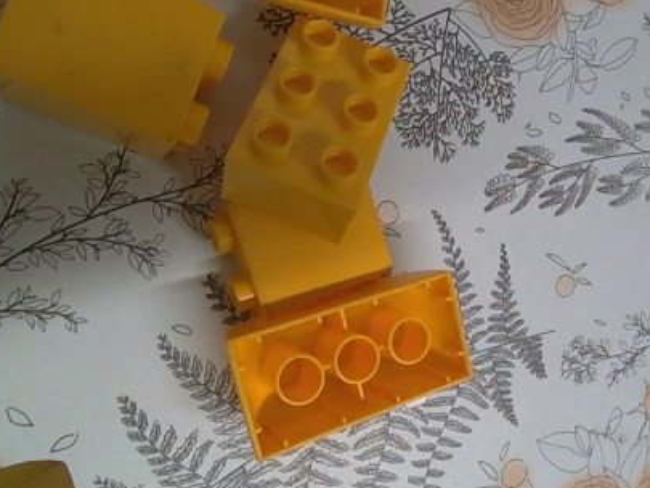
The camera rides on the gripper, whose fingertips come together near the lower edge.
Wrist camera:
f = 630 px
### Need to align with the orange-yellow lego at pixel x=100, y=47: what's my horizontal and vertical correction? Measure in m. Number only. Count left and up as positive.
[0.058, 0.055]

### 0.084m forward along the gripper axis — would that still leave it short of the orange-yellow lego at pixel x=100, y=47? True or false?
False

